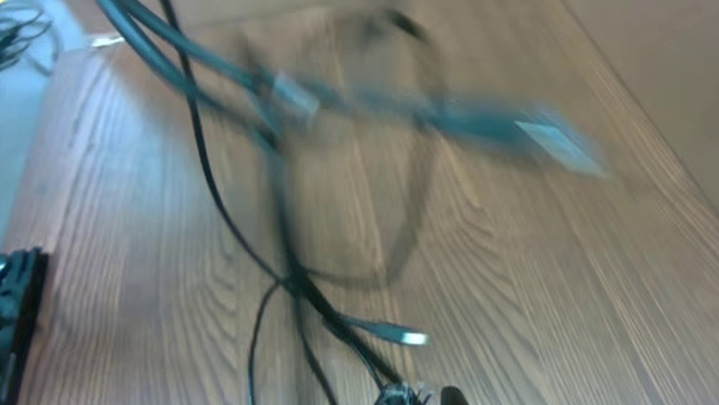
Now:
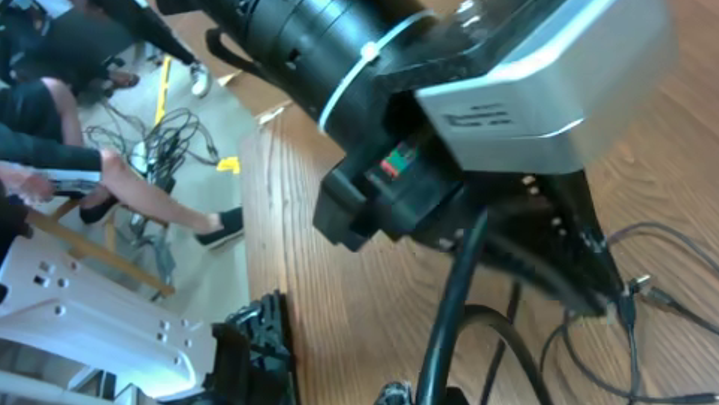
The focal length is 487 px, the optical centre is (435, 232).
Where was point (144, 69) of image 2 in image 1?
out of view
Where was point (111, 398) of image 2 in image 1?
out of view
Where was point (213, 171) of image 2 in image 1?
[47, 84]
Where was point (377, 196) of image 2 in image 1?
moved
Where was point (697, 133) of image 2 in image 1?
[543, 196]
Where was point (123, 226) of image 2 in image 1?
out of view
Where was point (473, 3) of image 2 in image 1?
moved
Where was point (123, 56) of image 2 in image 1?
out of view
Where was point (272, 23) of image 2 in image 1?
moved
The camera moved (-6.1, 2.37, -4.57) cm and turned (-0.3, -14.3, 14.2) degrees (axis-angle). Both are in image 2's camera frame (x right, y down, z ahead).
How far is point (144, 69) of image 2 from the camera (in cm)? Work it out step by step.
Match in image 1: out of view, so can't triangulate
Estimated depth ≈ 333.0 cm
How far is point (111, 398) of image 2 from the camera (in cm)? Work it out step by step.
Match in image 1: out of view, so can't triangulate
Estimated depth ≈ 188.2 cm
